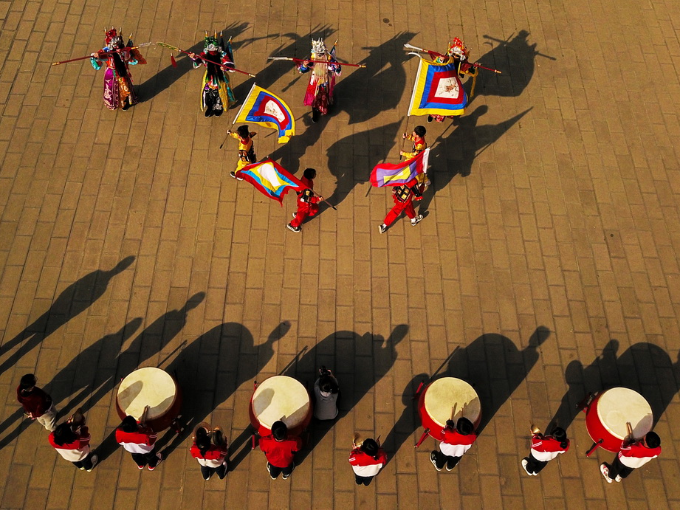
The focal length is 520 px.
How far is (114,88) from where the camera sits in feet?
36.7

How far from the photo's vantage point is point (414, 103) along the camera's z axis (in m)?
10.5

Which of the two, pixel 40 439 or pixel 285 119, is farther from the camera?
pixel 285 119

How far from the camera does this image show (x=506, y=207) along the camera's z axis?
10.8m

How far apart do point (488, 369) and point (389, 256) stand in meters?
2.79

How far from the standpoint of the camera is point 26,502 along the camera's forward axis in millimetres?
7864

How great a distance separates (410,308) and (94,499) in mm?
5942

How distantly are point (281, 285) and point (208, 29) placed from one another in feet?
24.3

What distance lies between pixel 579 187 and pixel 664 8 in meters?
7.32

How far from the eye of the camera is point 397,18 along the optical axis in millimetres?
13657

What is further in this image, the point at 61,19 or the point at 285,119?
the point at 61,19

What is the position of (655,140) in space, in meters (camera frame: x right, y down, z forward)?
(7.29, -2.64, 11.84)

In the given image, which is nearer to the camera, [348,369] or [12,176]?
[348,369]

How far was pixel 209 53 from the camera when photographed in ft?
35.2

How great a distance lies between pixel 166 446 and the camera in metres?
8.34

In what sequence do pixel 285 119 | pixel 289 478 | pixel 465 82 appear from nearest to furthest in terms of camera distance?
pixel 289 478 < pixel 285 119 < pixel 465 82

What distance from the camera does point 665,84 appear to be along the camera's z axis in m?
12.8

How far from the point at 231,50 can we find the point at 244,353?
6866mm

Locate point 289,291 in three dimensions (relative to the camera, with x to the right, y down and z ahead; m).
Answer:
(-0.93, 0.69, 9.68)

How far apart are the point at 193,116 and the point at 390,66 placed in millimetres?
4925

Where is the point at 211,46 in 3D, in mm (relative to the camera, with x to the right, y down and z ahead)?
(-2635, -4291, 10726)

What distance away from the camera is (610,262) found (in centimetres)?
1028

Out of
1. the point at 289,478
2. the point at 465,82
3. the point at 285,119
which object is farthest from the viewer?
the point at 465,82
